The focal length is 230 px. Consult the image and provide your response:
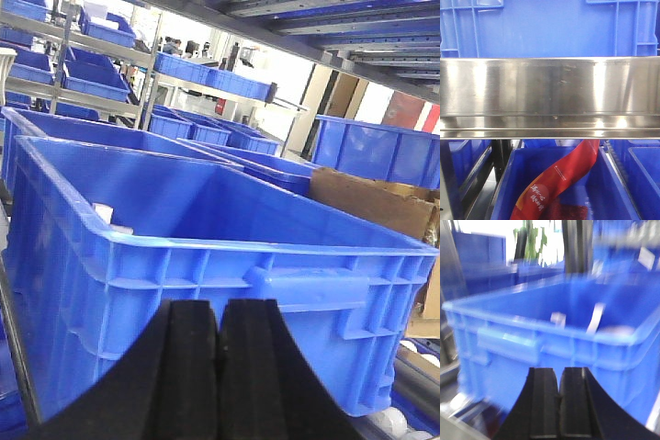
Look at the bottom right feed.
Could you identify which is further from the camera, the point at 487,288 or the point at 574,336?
the point at 487,288

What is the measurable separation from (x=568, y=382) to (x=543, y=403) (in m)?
0.02

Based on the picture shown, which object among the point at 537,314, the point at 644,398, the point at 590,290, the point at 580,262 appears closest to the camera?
the point at 644,398

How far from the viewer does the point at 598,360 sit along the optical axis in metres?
0.24

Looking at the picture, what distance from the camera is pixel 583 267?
857 mm

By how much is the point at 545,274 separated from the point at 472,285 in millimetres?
374

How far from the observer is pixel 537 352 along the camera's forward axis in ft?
0.91

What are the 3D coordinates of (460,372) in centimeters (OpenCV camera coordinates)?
(-15.1, 7.2, 39.2)

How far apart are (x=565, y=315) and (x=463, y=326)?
374 millimetres

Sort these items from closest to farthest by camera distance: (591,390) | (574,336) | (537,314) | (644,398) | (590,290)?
(591,390) → (574,336) → (644,398) → (537,314) → (590,290)

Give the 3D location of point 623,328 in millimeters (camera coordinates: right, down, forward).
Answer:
(210, -6, 634)

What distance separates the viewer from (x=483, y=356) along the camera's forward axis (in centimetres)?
34.4

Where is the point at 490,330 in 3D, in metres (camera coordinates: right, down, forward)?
(-0.083, 0.000, 0.321)

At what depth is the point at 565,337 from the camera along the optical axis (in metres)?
0.26

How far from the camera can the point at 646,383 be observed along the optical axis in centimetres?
31.3

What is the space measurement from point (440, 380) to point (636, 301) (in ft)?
1.63

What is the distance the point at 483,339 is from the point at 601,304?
422 mm

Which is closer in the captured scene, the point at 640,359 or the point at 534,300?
the point at 640,359

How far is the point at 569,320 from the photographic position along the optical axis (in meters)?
0.70

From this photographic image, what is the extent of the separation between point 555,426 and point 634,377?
0.21 metres

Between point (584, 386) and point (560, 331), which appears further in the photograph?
point (560, 331)

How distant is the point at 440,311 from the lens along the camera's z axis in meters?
0.49

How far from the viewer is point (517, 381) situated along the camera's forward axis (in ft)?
1.06
